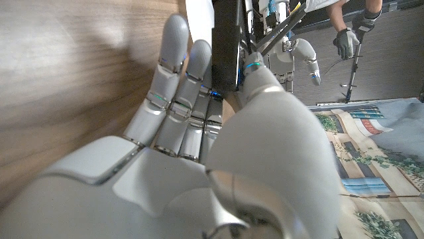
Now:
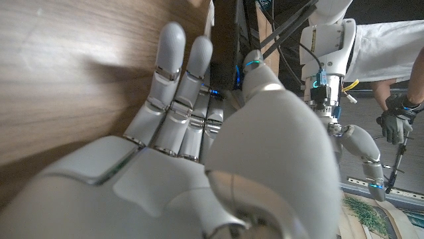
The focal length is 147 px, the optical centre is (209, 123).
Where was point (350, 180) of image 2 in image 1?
[318, 105]
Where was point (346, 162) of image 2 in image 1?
[315, 91]
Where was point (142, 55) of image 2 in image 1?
[159, 35]
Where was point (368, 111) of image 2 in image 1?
[328, 40]
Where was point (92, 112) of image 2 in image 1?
[150, 72]
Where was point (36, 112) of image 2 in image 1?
[135, 74]
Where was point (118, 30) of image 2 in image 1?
[147, 24]
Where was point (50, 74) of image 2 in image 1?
[134, 55]
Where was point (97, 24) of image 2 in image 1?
[140, 24]
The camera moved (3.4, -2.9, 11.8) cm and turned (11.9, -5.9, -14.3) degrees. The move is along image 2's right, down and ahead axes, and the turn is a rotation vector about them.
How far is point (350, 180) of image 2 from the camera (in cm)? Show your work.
In image 1: (318, 105)
Lens distortion: small, but non-square pixels can throw off triangulation
Estimated depth ~ 155.9 cm
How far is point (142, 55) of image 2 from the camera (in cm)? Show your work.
In image 1: (159, 35)
Lens distortion: small, but non-square pixels can throw off triangulation
Estimated depth ~ 12.6 cm
